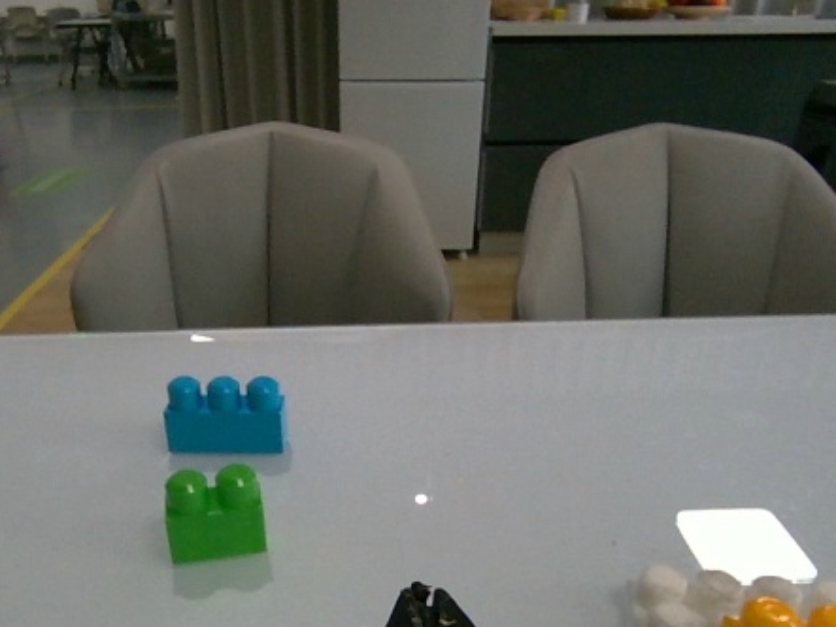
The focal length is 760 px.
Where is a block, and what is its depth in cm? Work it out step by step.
Location: (225, 418)
Edge pixels: (165, 414), (285, 414)
Size in the image = 285 − 165 = 120 px
Physical size ≈ 9.6 cm
Distance from the camera = focal length × physical size ÷ size in the image = 760 × 9.6 ÷ 120 = 60.8 cm
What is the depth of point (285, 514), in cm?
55.0
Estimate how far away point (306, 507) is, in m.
0.556
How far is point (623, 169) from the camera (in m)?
0.939
